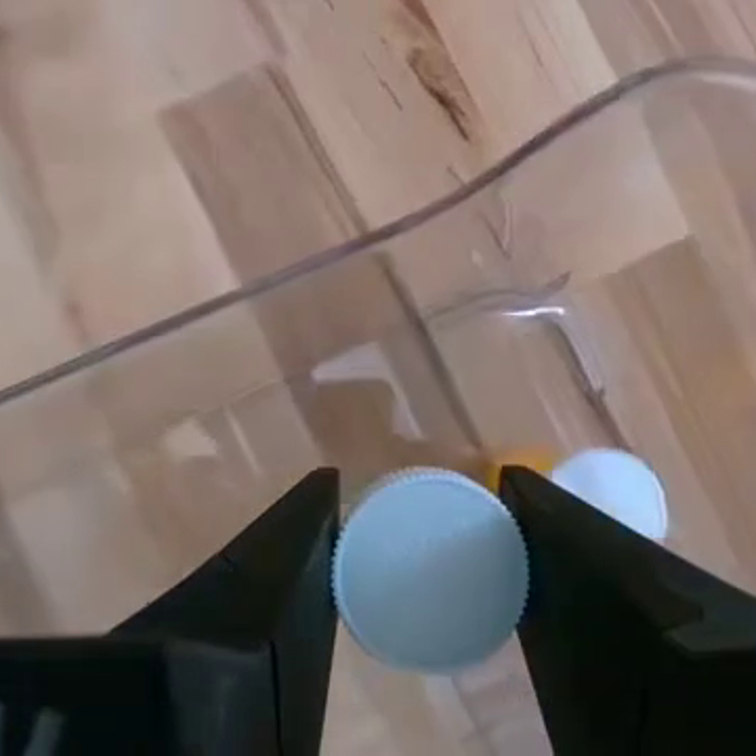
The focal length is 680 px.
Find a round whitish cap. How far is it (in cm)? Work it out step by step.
Position in the image: (429, 572)
Opposite edges: (431, 469), (431, 673)
Apparent size = 673 - 469 = 204 px
True size ≈ 2.6 cm
Distance from the camera = focal length * true size / apparent size = 680 * 2.6 / 204 = 8.7 cm
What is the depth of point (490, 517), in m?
0.088
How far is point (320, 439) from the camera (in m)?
0.200
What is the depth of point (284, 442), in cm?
20.0
